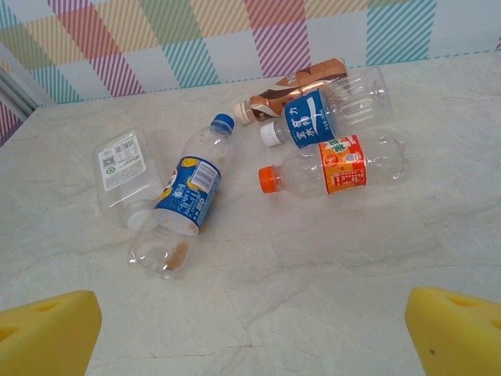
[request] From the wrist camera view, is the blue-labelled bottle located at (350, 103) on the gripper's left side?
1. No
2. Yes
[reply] 1
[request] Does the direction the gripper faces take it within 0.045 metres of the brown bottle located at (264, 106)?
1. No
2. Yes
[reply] 2
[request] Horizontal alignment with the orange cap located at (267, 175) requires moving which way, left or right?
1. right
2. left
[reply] 1
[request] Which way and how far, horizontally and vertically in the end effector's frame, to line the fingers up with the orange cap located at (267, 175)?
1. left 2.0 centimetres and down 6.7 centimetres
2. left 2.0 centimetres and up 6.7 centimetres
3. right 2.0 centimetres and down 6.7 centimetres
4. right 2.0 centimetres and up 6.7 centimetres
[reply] 3
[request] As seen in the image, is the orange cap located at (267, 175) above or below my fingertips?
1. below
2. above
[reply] 2
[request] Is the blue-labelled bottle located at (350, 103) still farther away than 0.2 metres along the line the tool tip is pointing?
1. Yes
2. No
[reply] 1
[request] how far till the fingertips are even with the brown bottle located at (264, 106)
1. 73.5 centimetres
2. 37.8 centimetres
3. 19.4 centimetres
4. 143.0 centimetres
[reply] 2
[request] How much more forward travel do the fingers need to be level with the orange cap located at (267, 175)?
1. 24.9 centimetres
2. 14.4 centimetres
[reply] 1
